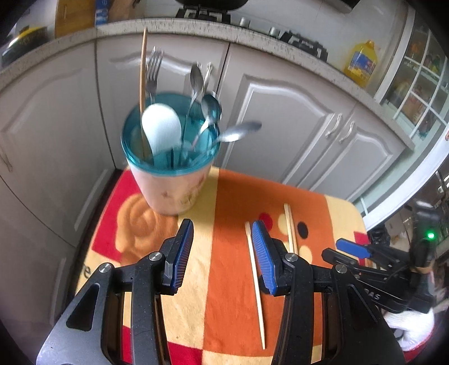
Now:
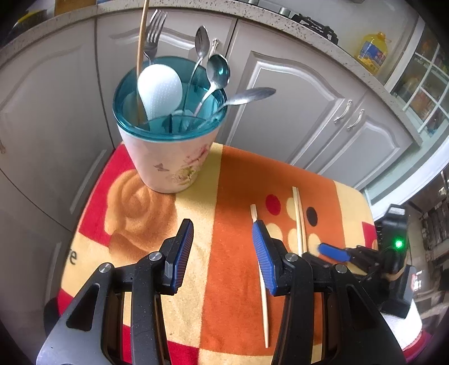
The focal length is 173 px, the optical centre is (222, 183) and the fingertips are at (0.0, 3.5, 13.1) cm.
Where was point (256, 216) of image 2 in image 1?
[250, 232]
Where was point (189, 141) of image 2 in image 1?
[189, 174]
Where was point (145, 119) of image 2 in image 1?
[149, 153]
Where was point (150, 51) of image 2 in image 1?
[151, 89]
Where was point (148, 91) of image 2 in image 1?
[151, 130]
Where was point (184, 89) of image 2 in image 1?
[182, 122]
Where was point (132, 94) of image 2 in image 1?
[137, 128]
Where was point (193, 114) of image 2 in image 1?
[191, 145]
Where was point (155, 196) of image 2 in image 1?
[160, 218]
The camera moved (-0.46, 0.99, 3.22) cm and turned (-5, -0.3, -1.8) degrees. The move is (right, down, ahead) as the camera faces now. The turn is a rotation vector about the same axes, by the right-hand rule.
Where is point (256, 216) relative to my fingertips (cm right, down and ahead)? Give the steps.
Match in image 1: (250, 232)
Lens distortion: small
With the camera's turn undone = (250, 232) rotated by (5, 0.3, 1.8) degrees = (249, 217)
Parallax in x = 249 − 256 = -7 px, too small to triangulate
Estimated depth ≈ 24.2 cm
Right of the camera ≈ 5.0 cm
Down from the camera ≈ 4.7 cm
Offset = (right, down, depth) − fingertips = (5.0, 4.7, 24.2) − (0.0, 3.5, 13.1) = (5.0, 1.2, 11.1) cm
Would closing now pinch that exact spot? no
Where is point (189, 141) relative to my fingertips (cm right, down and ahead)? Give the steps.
Match in image 1: (189, 174)
Lens distortion: small
With the camera's turn undone = (189, 174) rotated by (5, 0.3, 1.8) degrees = (190, 158)
Parallax in y = 158 − 141 = 17 px
Pixels from centre = 158 − 183 = -25 px
Depth = (focal length × move down − pixels from centre × move ahead) / parallax = (173 × 0.99 − (-25) × 3.22) / 17 = (171.27 − (-80.5)) / 17 = 251.77 / 17 = 14.8 cm
Right of the camera ≈ -2.9 cm
Down from the camera ≈ -3.8 cm
Offset = (right, down, depth) − fingertips = (-2.9, -3.8, 14.8) − (0.0, 3.5, 13.1) = (-2.9, -7.3, 1.7) cm
Would closing now pinch that exact spot? no
